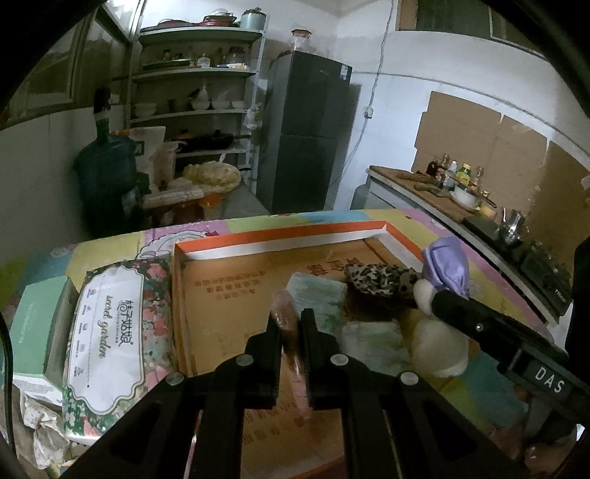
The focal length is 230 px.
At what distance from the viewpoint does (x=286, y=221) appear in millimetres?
349

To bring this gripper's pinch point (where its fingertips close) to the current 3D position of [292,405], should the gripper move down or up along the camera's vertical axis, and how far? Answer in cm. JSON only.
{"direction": "down", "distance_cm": 6.9}

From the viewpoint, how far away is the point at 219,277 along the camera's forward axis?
222mm

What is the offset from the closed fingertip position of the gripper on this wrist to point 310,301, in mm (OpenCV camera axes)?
(14, 1, 46)

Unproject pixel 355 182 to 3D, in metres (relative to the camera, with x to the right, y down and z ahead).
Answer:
(0.584, -0.689, 1.971)

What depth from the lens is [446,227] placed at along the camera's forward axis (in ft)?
2.551

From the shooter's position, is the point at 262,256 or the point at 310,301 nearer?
the point at 310,301

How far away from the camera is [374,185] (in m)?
1.121

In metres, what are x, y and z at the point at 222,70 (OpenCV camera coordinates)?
(-0.524, -1.384, 1.193)

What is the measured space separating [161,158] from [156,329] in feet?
3.930

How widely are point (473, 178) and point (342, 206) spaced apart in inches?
54.42

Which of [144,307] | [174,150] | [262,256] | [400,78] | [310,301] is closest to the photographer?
[144,307]

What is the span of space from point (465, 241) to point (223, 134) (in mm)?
1835

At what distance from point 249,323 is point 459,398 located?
21.3 cm

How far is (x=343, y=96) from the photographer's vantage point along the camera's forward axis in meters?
1.512

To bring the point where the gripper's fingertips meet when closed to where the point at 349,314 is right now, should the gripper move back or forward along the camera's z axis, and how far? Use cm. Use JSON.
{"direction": "forward", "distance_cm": 7.7}

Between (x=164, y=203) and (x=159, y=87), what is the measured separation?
1.371m

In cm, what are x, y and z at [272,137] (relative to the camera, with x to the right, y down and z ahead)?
(-16.8, -98.3, 167.4)

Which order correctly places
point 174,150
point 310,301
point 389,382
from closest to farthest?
point 389,382 < point 310,301 < point 174,150

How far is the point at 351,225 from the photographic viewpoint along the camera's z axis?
0.989 feet

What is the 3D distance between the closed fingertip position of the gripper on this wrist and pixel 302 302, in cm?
4.6

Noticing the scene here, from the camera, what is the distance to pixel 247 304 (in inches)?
7.95

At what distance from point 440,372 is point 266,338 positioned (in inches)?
4.80

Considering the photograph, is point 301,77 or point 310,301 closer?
point 310,301

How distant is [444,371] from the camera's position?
112mm

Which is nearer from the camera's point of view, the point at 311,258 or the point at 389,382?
the point at 389,382

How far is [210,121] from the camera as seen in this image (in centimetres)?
158.8
